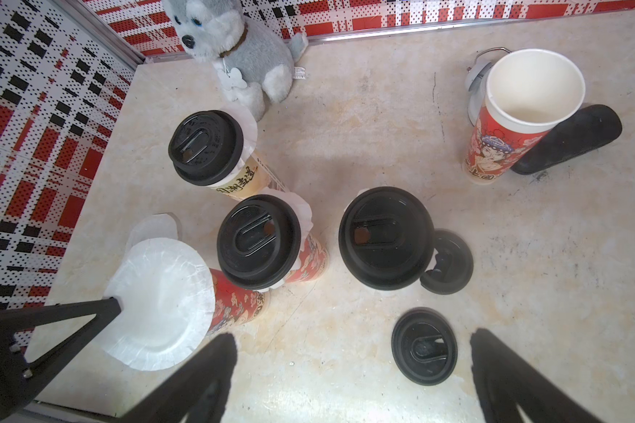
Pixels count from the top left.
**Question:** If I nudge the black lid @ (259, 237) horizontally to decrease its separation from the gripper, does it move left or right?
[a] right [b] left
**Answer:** a

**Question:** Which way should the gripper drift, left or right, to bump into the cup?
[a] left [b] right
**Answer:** a

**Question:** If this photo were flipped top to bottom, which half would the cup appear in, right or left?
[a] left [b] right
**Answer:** a

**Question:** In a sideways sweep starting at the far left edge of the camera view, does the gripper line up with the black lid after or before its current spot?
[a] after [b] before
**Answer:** b

